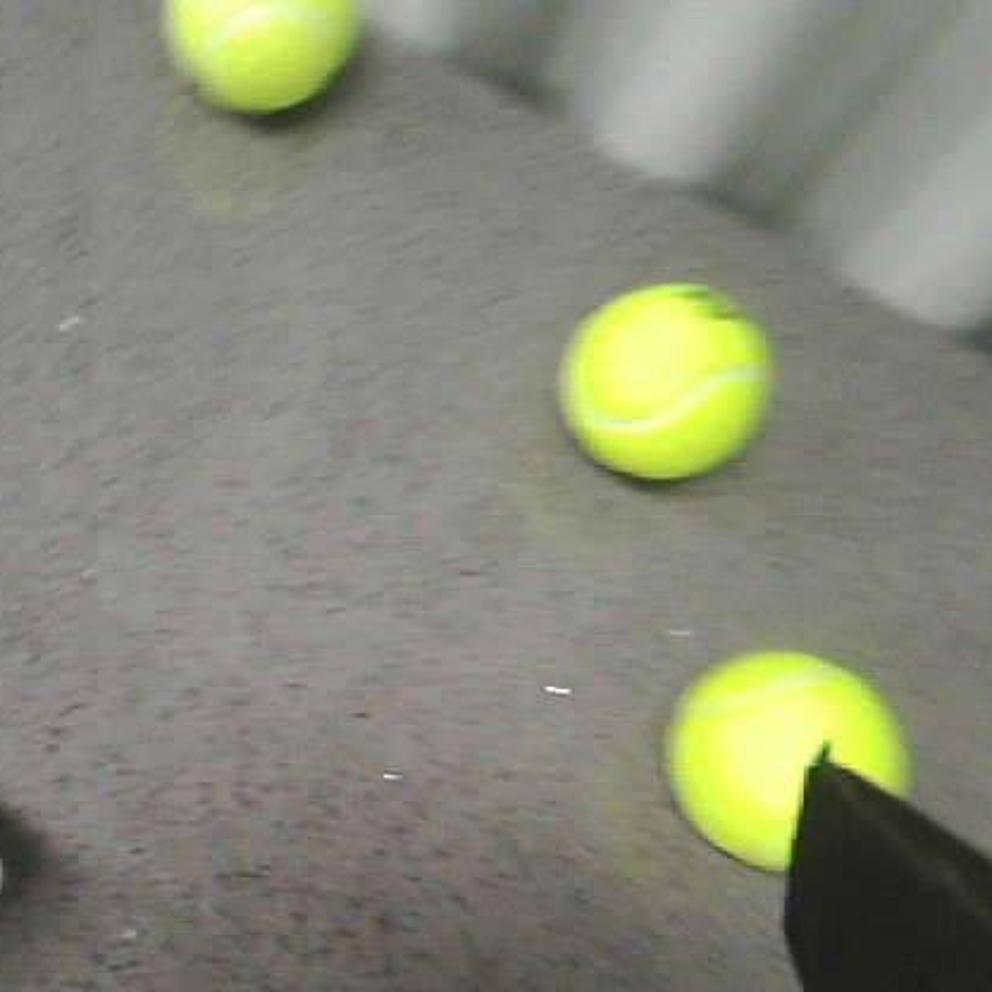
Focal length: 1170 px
Prompt: In this wrist-cam shot, is the ball at pixel (x=668, y=363) on the left or the right side of the fingers?
Response: right

Prompt: What distance separates the ball at pixel (x=668, y=363) from the camera?
Response: about 38.9 cm

